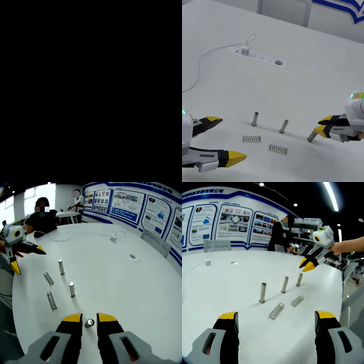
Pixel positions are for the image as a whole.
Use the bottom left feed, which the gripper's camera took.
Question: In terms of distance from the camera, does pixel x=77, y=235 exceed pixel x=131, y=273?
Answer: yep

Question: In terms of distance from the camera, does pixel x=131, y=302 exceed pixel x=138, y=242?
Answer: nope

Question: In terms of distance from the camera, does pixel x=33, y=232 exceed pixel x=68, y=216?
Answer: nope

